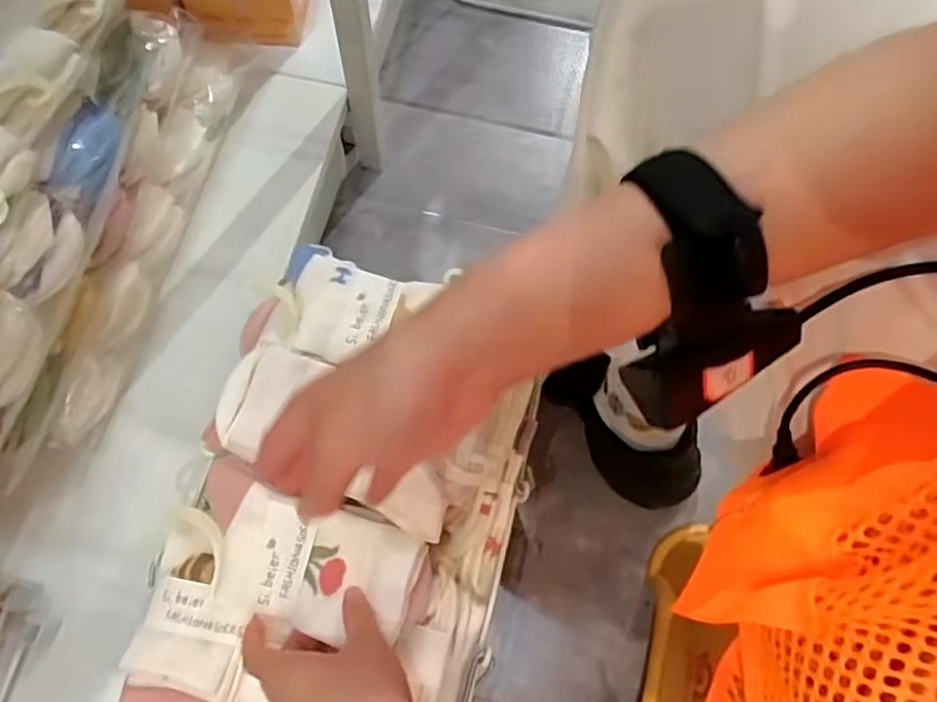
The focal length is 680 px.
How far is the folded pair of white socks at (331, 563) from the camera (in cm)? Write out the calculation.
Edges: (221, 545), (418, 603)
Physical size ≈ 13.1 cm
Size in the image = √((418 - 221)² + (603 - 545)²) = 205 px
Depth = focal length · physical size / size in the image = 680 · 13.1 / 205 = 43.5 cm
